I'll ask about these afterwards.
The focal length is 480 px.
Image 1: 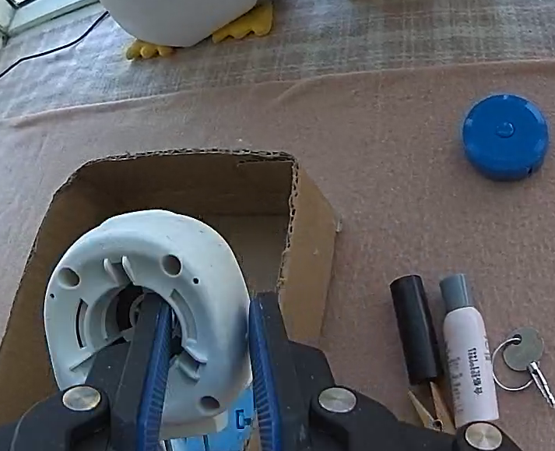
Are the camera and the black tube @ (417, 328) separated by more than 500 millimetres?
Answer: no
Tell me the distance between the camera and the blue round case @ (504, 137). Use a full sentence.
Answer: Relative to the camera, the blue round case @ (504, 137) sits at a depth of 234 millimetres.
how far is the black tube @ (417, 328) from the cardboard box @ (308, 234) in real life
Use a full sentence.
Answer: A straight line from the cardboard box @ (308, 234) to the black tube @ (417, 328) would be 68 millimetres long.
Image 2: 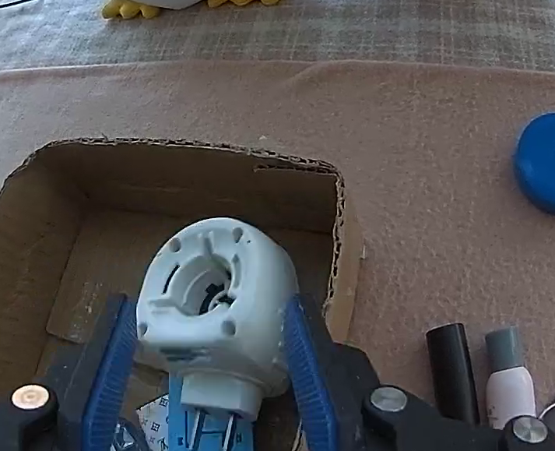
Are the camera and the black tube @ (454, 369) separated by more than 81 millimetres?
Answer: yes
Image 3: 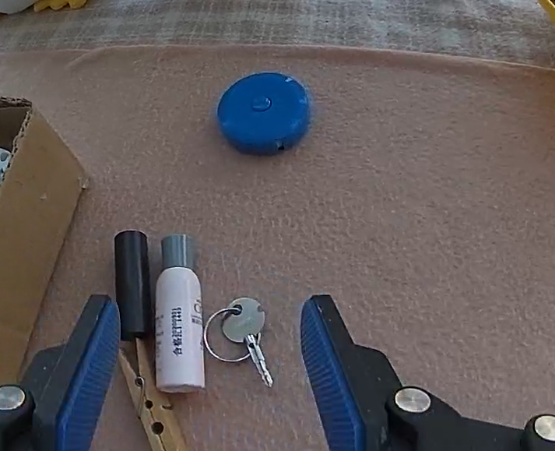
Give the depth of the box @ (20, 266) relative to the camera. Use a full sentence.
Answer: The range from the camera to the box @ (20, 266) is 199 millimetres.
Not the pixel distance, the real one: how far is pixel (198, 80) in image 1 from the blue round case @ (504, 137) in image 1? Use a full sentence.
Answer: The direct distance between pixel (198, 80) in image 1 and the blue round case @ (504, 137) in image 1 works out to 242 millimetres.
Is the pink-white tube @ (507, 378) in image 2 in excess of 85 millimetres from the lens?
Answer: yes
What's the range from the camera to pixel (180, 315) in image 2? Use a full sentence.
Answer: Pixel (180, 315) in image 2 sits 170 millimetres from the camera.
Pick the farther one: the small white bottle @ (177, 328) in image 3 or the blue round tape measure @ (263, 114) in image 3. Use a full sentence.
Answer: Of the small white bottle @ (177, 328) in image 3 and the blue round tape measure @ (263, 114) in image 3, the more remote from the camera is the blue round tape measure.
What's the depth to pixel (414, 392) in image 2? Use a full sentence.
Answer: From where the picture was taken, pixel (414, 392) in image 2 is about 187 millimetres away.
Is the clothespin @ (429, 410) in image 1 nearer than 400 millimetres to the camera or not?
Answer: yes
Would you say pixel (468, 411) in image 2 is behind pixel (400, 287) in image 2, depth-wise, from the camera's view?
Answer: no
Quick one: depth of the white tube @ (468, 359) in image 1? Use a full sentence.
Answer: The camera is separated from the white tube @ (468, 359) in image 1 by 195 millimetres.
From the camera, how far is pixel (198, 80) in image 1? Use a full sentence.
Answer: The estimated depth of pixel (198, 80) in image 1 from the camera is 371 millimetres.
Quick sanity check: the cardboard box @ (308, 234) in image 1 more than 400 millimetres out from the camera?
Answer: no
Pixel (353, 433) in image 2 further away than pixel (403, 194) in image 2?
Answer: no
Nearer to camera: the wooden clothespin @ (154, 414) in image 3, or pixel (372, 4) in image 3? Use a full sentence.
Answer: Of the wooden clothespin @ (154, 414) in image 3 and pixel (372, 4) in image 3, nearest the camera position is the wooden clothespin @ (154, 414) in image 3.
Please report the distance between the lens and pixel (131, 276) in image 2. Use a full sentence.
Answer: The camera's distance to pixel (131, 276) in image 2 comes out to 237 millimetres.
